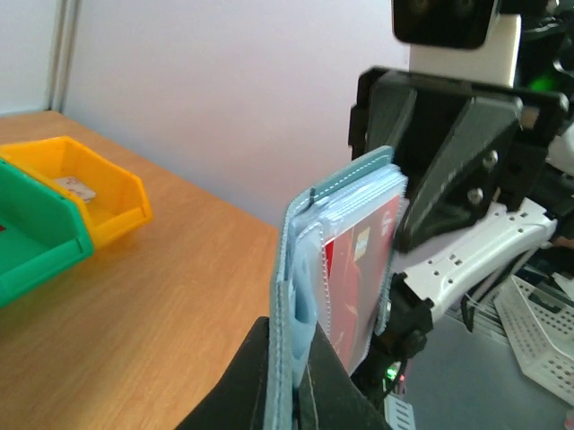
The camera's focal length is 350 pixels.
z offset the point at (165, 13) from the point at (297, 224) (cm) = 57.8
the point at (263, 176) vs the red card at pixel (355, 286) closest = red card at pixel (355, 286)
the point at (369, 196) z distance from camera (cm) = 10.7
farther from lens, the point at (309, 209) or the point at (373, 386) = point at (373, 386)
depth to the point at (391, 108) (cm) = 16.7
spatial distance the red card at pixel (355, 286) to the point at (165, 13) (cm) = 72.6
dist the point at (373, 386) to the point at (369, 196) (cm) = 43.3
